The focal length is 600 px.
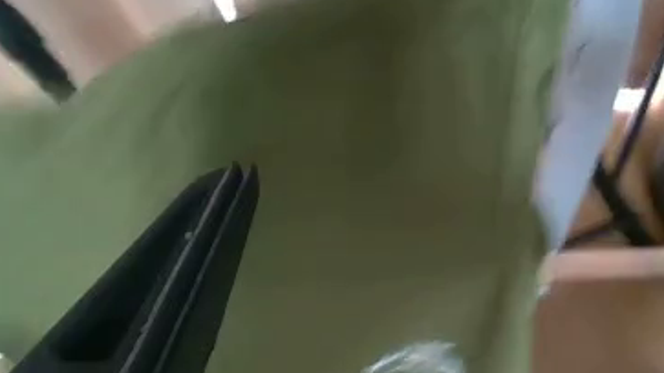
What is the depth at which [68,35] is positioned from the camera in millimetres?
721

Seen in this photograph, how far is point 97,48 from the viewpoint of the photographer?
2.439 ft

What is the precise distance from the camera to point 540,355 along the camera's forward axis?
1.07 m

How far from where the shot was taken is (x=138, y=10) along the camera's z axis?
709mm
